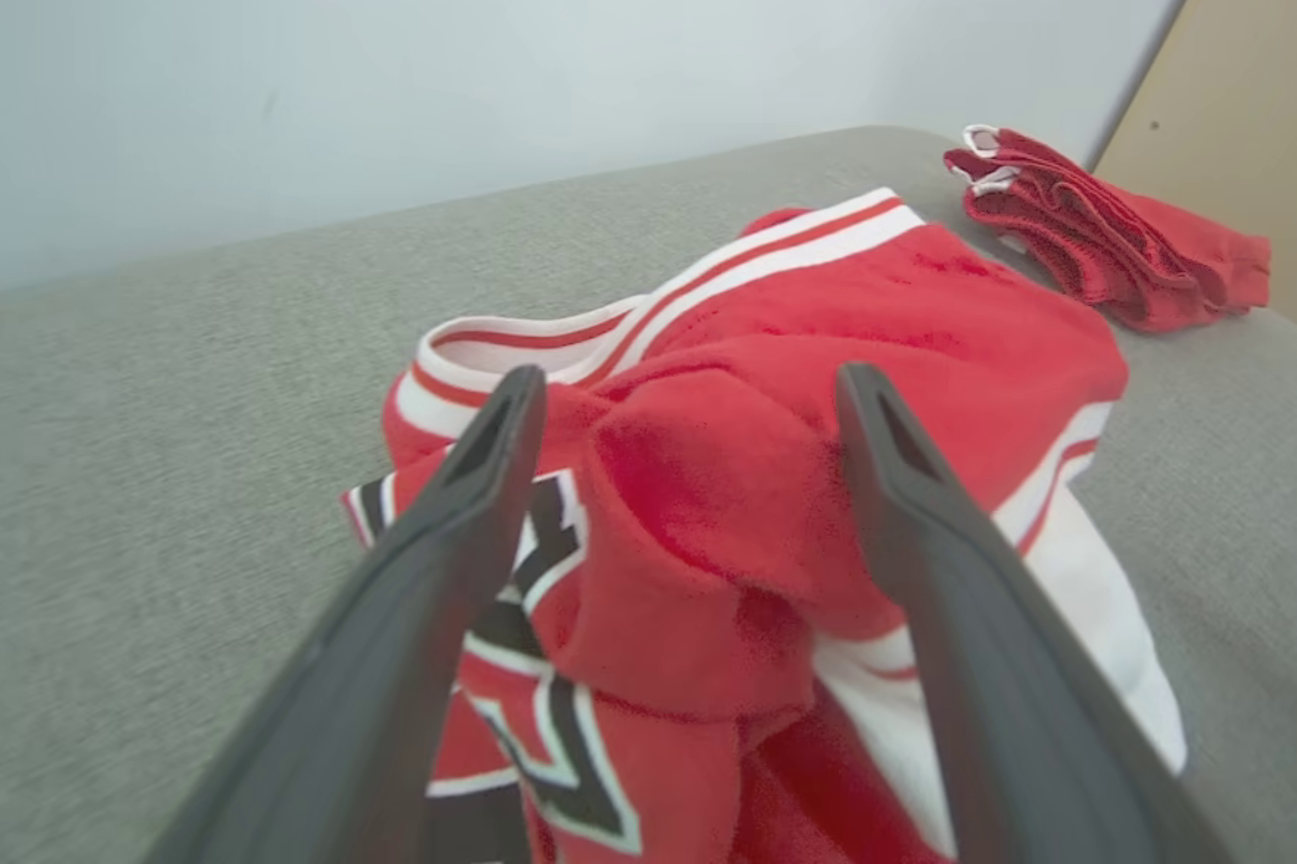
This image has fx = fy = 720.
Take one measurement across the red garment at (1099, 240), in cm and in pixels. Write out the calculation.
True span ≈ 17.0 cm
Opposite edges: (969, 185), (1252, 306)
Apparent span = √((1252 − 969)² + (306 − 185)²) = 308 px
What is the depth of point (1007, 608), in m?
0.069
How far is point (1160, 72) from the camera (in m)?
1.069
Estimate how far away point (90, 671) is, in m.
0.141
